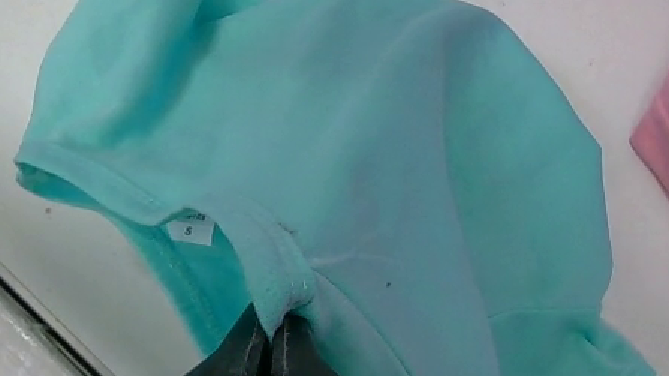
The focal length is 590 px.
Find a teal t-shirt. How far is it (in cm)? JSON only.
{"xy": [404, 156], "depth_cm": 24.9}
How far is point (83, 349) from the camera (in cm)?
35.6
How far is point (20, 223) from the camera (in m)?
0.378
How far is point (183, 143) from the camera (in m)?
0.286
